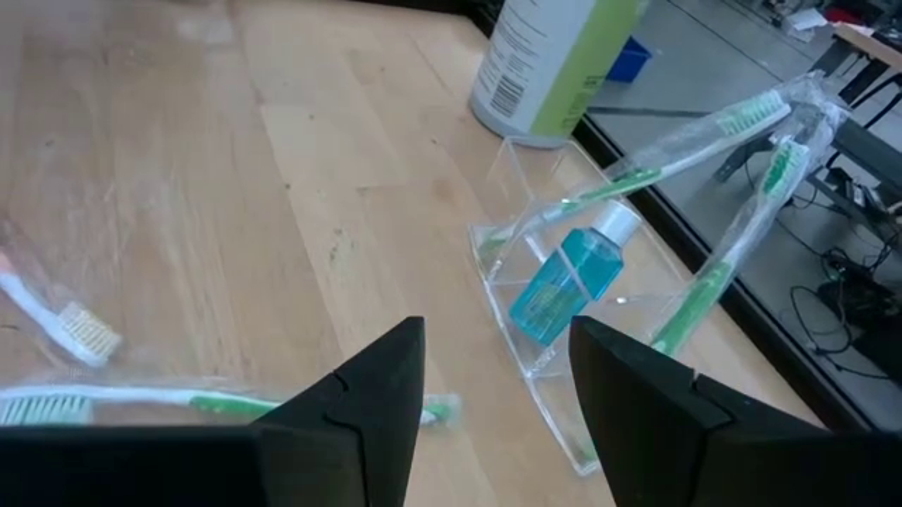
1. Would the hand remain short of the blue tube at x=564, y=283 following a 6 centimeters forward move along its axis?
Yes.
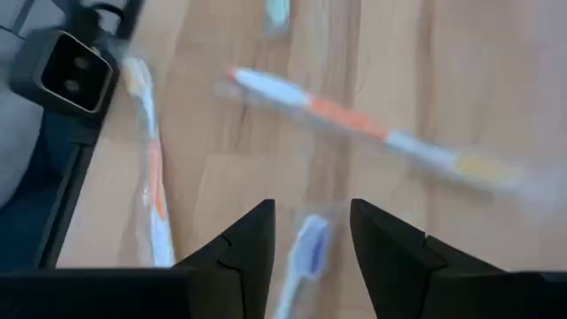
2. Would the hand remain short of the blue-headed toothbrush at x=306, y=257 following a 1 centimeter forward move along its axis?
Yes.
